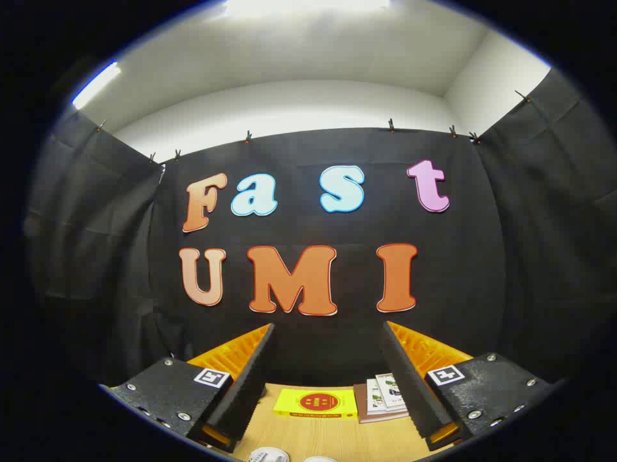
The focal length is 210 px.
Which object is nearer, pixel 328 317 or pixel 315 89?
pixel 328 317

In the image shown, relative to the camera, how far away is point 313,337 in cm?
72.1

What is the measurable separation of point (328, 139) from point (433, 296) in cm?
95.8

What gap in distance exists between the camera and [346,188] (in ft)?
2.846

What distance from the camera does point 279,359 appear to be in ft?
2.349

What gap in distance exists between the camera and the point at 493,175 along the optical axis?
76.9 cm

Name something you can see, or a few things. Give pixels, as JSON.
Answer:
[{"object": "flat yellow box", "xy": [315, 403]}, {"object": "wooden table", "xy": [329, 436]}]

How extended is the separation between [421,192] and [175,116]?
8.225 ft

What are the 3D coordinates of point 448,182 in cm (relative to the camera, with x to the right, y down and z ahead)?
(64.4, -27.1, 80.6)

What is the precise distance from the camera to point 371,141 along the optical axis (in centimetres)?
93.4

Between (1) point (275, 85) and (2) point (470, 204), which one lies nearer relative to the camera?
(2) point (470, 204)

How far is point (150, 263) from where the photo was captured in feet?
3.170

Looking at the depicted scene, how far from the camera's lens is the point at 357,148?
93.1 cm

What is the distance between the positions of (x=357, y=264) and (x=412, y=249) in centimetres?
23.4

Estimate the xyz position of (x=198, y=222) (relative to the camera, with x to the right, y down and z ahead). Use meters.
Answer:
(-0.562, -0.052, 0.977)

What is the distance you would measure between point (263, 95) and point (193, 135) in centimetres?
78.3

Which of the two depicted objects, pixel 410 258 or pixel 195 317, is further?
pixel 195 317

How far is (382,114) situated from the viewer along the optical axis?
1451 mm
